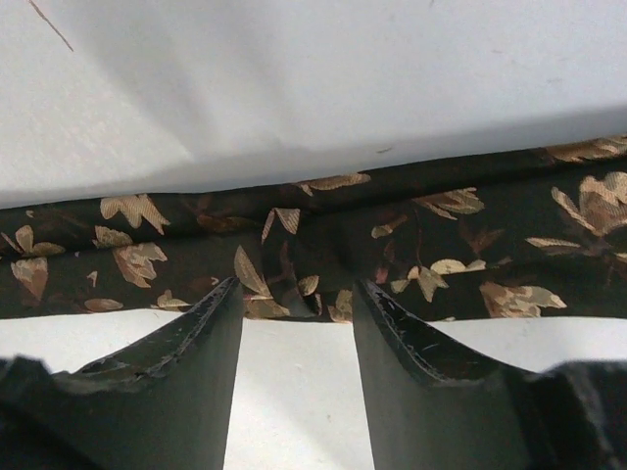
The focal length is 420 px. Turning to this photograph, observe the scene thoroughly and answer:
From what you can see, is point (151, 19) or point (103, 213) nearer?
point (151, 19)

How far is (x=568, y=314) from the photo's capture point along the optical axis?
0.159 m

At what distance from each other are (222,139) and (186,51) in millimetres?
33

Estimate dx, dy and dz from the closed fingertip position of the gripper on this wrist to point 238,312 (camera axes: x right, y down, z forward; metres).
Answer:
(-0.018, 0.008, -0.010)

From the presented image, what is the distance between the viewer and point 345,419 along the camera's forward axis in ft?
0.725

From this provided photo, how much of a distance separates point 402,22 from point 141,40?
0.089 metres

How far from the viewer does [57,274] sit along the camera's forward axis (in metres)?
0.190

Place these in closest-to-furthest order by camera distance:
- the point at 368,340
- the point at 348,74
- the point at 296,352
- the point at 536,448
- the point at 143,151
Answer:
1. the point at 536,448
2. the point at 368,340
3. the point at 348,74
4. the point at 143,151
5. the point at 296,352

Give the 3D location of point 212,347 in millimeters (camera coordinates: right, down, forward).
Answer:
(-24, 27, 100)

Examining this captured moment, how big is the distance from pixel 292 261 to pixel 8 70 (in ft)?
0.444

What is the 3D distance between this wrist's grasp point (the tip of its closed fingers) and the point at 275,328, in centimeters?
5.7

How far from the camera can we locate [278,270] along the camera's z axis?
0.496 ft

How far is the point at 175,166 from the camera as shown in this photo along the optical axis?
16.7cm

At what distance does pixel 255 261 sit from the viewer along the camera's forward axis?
0.522 ft

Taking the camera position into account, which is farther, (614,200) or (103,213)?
(103,213)

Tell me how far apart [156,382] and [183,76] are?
0.119 m

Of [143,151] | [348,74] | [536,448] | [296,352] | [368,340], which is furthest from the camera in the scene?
[296,352]

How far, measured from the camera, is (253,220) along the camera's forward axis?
16.0 cm

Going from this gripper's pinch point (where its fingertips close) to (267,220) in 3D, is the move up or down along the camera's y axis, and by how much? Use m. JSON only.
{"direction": "up", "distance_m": 0.023}

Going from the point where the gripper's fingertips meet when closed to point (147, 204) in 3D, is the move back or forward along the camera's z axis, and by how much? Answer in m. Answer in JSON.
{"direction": "forward", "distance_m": 0.020}

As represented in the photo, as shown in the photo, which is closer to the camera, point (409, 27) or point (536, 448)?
point (536, 448)

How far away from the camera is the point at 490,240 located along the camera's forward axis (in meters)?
0.144

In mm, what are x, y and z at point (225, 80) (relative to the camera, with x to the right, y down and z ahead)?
(-31, -54, 148)

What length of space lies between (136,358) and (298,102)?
0.102 metres

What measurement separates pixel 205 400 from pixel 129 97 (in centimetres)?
11.9

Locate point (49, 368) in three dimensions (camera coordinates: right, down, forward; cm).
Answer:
(-16.1, 8.1, 24.8)

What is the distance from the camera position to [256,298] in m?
0.169
